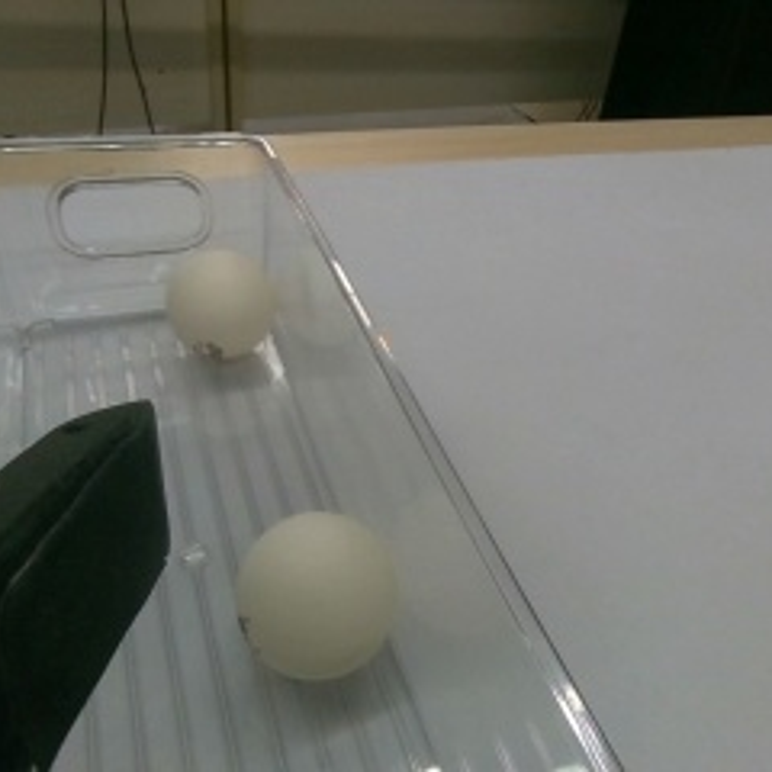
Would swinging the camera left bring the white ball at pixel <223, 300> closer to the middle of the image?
Yes.
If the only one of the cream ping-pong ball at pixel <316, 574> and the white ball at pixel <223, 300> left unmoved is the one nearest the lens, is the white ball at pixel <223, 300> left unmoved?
No.
